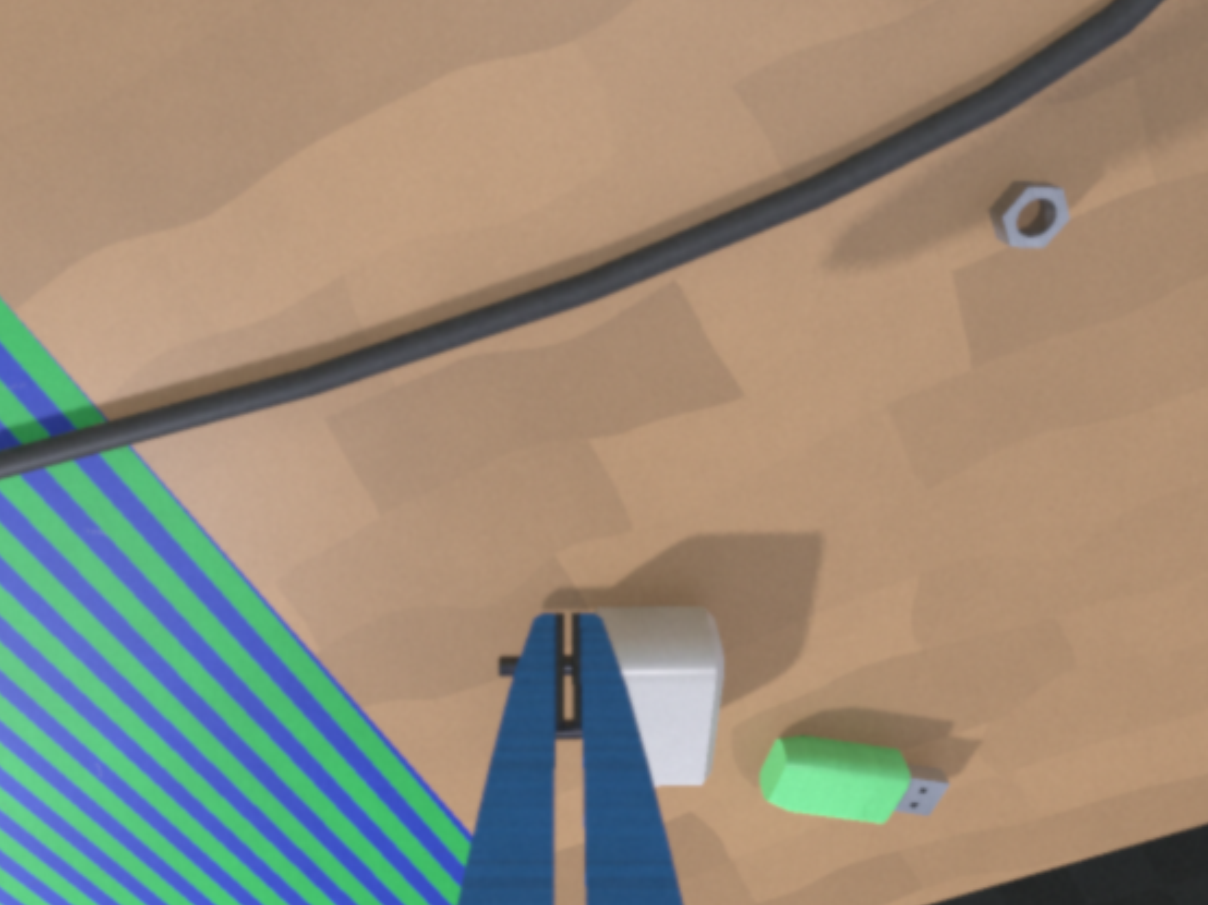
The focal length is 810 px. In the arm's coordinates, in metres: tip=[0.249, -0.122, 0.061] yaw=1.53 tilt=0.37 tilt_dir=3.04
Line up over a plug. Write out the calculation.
Plug: pixel (663, 685)
Going straight down, the gripper lands at: (561, 477)
Error right in the image ~ 0.019 m
Error up in the image ~ -0.036 m
Image right, in the arm's axes = (cos(yaw), sin(yaw)) = (cos(1.53), sin(1.53)) = (0.041, 0.999)
Image up, in the arm's axes = (-sin(yaw), cos(yaw)) = (-0.999, 0.041)
Move = error right * image right + error up * image up = 0.019 * (0.041, 0.999) + (-0.036) * (-0.999, 0.041) = (0.037, 0.018) m
New position = tip + move = (0.249, -0.122) + (0.037, 0.018) = (0.286, -0.104) m
Length of the move = sqrt(0.037**2 + 0.018**2) = 0.041 m
Lined up before the move (within 0.02 m)? 0.041 >= 0.02, so no
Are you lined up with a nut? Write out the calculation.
Nut: pixel (1045, 216)
Going straight down, the gripper lands at: (561, 477)
Error right in the image ~ 0.081 m
Error up in the image ~ 0.050 m
Image right, in the arm's axes = (cos(yaw), sin(yaw)) = (cos(1.53), sin(1.53)) = (0.041, 0.999)
Image up, in the arm's axes = (-sin(yaw), cos(yaw)) = (-0.999, 0.041)
Move = error right * image right + error up * image up = 0.081 * (0.041, 0.999) + 0.050 * (-0.999, 0.041) = (-0.047, 0.083) m
New position = tip + move = (0.249, -0.122) + (-0.047, 0.083) = (0.202, -0.039) m
Length of the move = sqrt((-0.047)**2 + 0.083**2) = 0.095 m
Lined up (within 0.02 m)? 0.095 >= 0.02, so no
